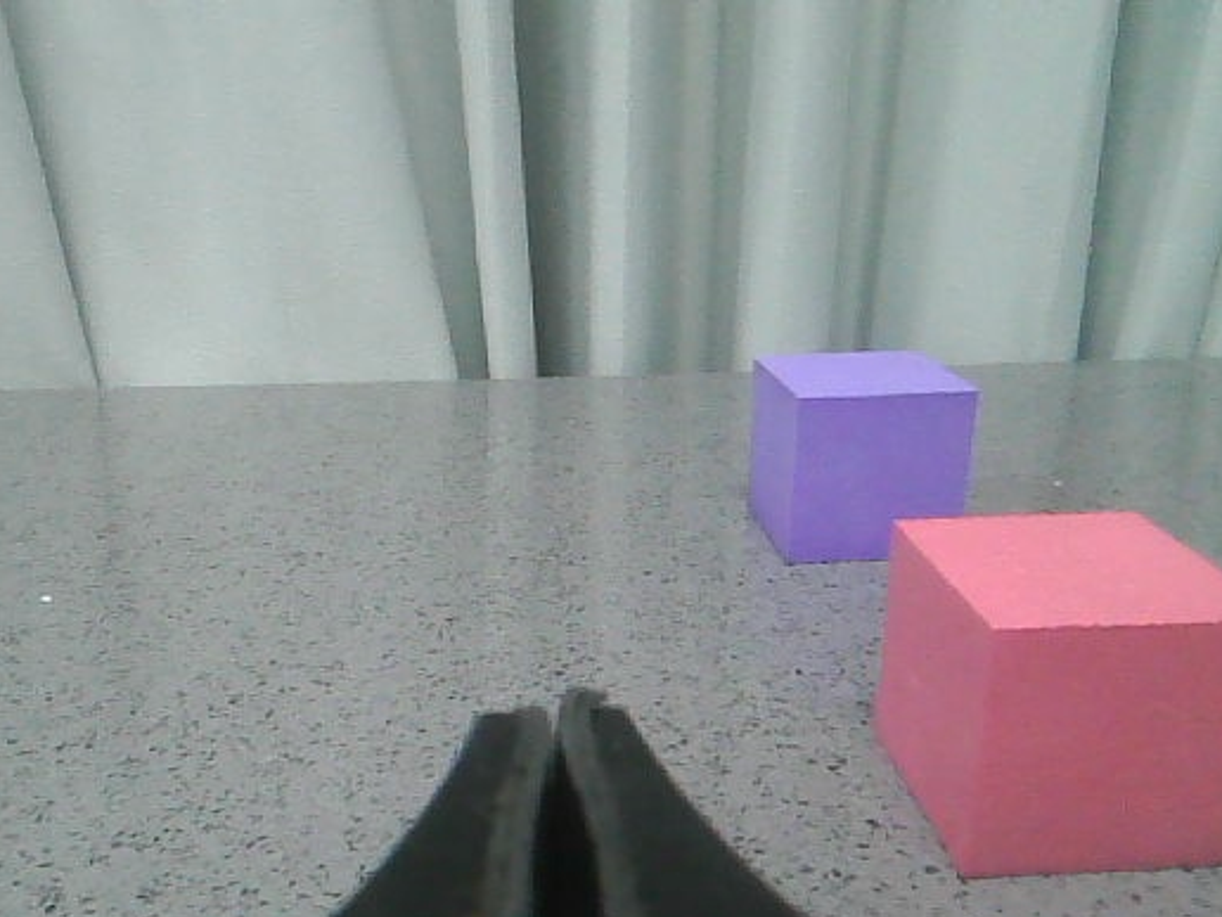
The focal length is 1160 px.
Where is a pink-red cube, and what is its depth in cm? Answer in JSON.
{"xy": [1081, 681], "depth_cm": 23.0}
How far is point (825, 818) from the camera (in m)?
0.265
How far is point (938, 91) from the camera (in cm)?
63.5
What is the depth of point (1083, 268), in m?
0.656
